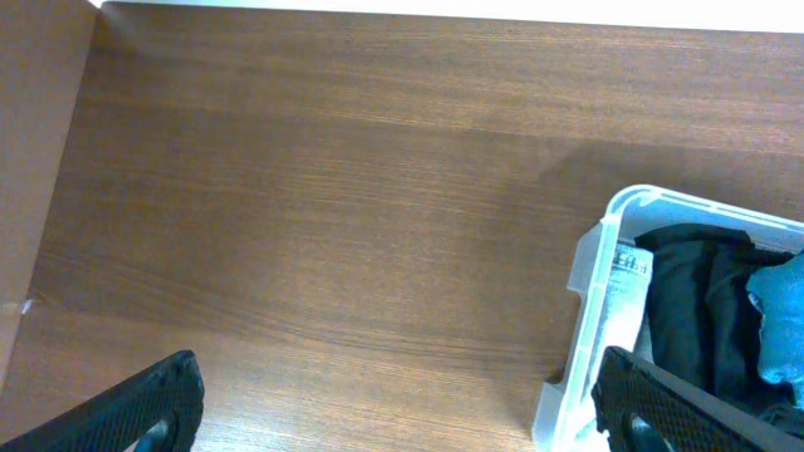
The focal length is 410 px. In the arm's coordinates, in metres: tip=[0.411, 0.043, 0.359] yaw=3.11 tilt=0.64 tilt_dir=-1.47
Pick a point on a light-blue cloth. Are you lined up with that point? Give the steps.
Light-blue cloth: pixel (774, 286)
Where the gripper would land if lowered vertically: (436, 316)
Gap right in the picture: about 0.252 m
Gap up in the picture: about 0.029 m
Picture right, in the arm's axes = (cos(yaw), sin(yaw)) = (cos(3.11), sin(3.11)) = (-1.000, 0.032)
Picture up, in the arm's axes = (-sin(yaw), cos(yaw)) = (-0.032, -1.000)
Move = gap right * picture right + gap up * picture up = 0.252 * (-1.000, 0.032) + 0.029 * (-0.032, -1.000) = (-0.253, -0.021) m
New position = tip + move = (0.411, 0.043) + (-0.253, -0.021) = (0.158, 0.022) m
Length of the move = sqrt((-0.253)^2 + (-0.021)^2) = 0.254 m
Lined up (within 0.02 m)? 0.254 >= 0.02, so no
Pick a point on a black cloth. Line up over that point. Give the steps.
Black cloth: pixel (705, 319)
Where the gripper would land if lowered vertically: (436, 316)
Gap right in the picture: about 0.217 m
Gap up in the picture: about 0.004 m
Picture right, in the arm's axes = (cos(yaw), sin(yaw)) = (cos(3.11), sin(3.11)) = (-1.000, 0.032)
Picture up, in the arm's axes = (-sin(yaw), cos(yaw)) = (-0.032, -1.000)
Move = gap right * picture right + gap up * picture up = 0.217 * (-1.000, 0.032) + 0.004 * (-0.032, -1.000) = (-0.217, 0.003) m
New position = tip + move = (0.411, 0.043) + (-0.217, 0.003) = (0.194, 0.046) m
Length of the move = sqrt((-0.217)^2 + 0.003^2) = 0.217 m
Lined up before moving (within 0.02 m)? 0.217 >= 0.02, so no
